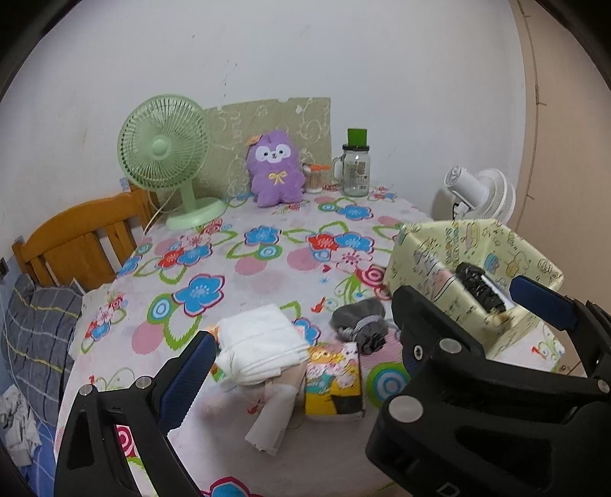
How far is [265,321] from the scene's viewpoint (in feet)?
0.732

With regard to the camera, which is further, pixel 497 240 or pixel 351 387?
pixel 497 240

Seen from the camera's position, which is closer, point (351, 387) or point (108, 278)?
point (351, 387)

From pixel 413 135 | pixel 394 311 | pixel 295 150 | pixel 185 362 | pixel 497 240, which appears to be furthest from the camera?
pixel 413 135

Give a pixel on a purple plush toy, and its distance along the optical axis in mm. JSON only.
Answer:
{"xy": [275, 168], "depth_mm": 547}

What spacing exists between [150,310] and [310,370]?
0.852 ft

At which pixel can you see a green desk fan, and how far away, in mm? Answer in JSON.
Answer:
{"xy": [167, 156], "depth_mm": 373}

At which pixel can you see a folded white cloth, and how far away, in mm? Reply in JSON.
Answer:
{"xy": [264, 348], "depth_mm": 188}

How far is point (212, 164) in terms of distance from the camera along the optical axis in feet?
1.997

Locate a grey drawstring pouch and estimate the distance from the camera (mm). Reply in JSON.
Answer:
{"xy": [361, 325], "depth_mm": 219}

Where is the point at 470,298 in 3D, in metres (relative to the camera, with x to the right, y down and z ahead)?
(0.128, 0.025, 0.151)

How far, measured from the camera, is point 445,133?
0.676m

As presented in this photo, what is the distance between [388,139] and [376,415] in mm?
773

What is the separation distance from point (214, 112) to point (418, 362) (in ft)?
2.353

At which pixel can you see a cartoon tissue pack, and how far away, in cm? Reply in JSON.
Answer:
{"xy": [333, 382], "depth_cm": 18.6}

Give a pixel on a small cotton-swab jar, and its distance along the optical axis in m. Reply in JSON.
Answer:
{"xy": [314, 179], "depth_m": 0.624}

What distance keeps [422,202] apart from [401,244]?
722 mm

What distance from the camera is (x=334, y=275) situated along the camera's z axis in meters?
0.345

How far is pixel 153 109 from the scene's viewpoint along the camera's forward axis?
1.021 feet

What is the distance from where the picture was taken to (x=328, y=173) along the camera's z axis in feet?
2.265

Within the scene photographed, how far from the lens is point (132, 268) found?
0.386 meters

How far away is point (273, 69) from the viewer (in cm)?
48.1

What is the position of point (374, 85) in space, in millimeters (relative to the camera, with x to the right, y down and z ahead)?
(209, -567, 553)
